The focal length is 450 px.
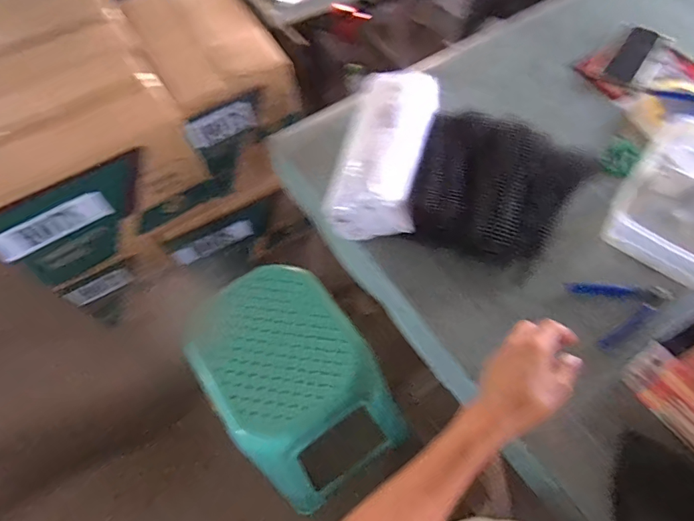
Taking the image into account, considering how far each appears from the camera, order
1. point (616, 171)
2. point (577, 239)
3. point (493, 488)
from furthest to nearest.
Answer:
1. point (616, 171)
2. point (577, 239)
3. point (493, 488)

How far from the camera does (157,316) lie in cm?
141.5

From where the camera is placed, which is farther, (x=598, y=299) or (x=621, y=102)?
(x=621, y=102)

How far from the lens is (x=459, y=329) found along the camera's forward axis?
567 mm

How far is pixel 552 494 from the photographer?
47.8 cm

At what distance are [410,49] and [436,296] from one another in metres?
1.734

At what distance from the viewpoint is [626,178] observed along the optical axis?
2.122 feet

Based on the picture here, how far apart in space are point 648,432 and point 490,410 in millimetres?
263

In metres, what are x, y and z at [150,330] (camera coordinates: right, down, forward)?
(-0.613, 0.221, 1.437)

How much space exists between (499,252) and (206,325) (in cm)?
55.4

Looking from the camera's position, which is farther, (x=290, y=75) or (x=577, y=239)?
(x=290, y=75)

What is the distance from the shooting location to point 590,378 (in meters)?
0.512

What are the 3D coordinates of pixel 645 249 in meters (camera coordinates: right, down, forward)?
(0.383, -0.014, 0.552)

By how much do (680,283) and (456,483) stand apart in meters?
0.432

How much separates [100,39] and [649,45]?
119.8 centimetres

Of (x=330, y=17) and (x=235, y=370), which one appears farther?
(x=330, y=17)

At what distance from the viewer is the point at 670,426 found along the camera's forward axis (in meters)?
0.471

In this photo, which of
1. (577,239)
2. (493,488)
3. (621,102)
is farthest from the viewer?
(621,102)

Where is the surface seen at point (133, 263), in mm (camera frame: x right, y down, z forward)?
(-577, 9, 1249)

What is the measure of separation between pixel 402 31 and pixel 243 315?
159.0 cm

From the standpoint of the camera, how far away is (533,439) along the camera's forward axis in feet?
1.589

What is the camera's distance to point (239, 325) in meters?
0.843

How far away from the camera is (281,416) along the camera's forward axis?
0.770 metres
